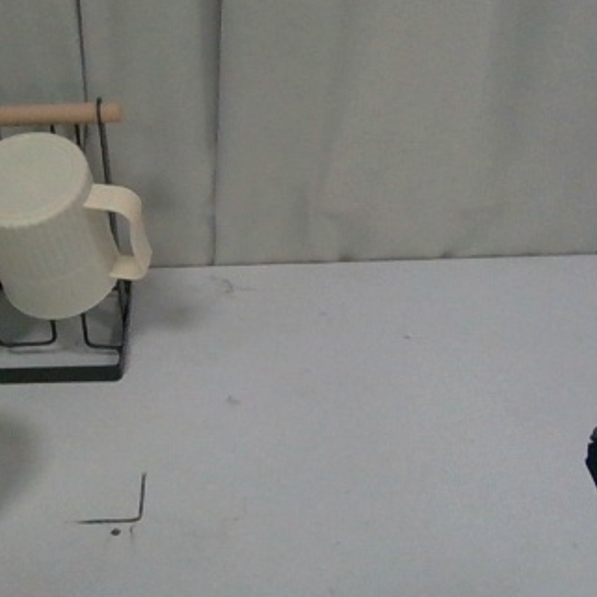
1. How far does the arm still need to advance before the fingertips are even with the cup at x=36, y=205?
around 30.7 centimetres
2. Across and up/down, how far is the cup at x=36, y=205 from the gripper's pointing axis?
10.2 centimetres left, 11.2 centimetres down
